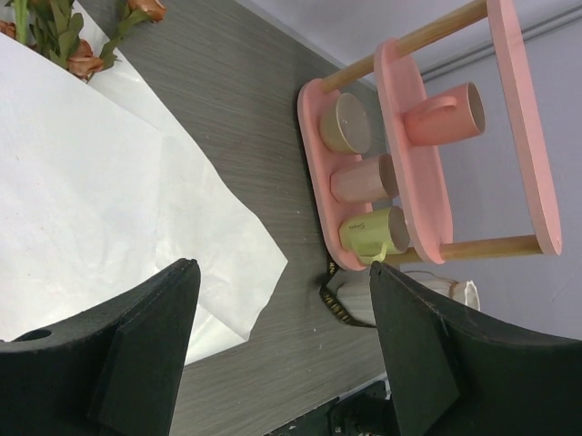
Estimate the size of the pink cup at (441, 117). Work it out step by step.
Physical span ≈ 11.6 cm
Edges: (406, 127), (482, 106)
Span in pixels = √((482 − 406)² + (127 − 106)²) = 79 px
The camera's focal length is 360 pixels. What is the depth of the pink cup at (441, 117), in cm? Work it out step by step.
Distance = focal length × physical span ÷ span in pixels = 360 × 11.6 ÷ 79 = 52.9 cm
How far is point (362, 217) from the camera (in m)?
0.646
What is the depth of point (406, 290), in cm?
10.4
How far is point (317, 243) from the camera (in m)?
0.674
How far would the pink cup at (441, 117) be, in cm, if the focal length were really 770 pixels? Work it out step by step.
Distance = focal length × physical span ÷ span in pixels = 770 × 11.6 ÷ 79 = 113.1 cm
